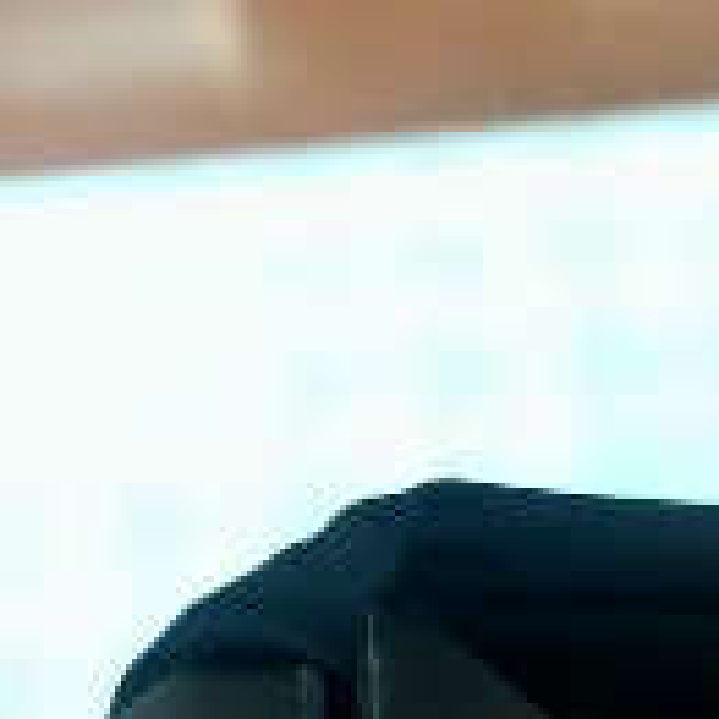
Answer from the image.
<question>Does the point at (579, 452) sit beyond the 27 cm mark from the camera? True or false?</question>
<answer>True.</answer>
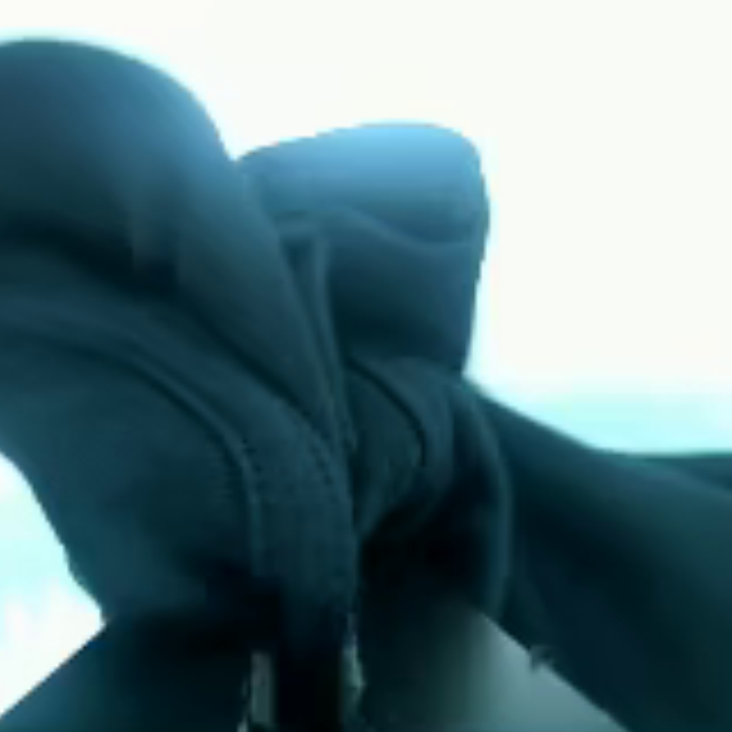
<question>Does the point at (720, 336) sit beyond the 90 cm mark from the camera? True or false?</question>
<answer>False.</answer>
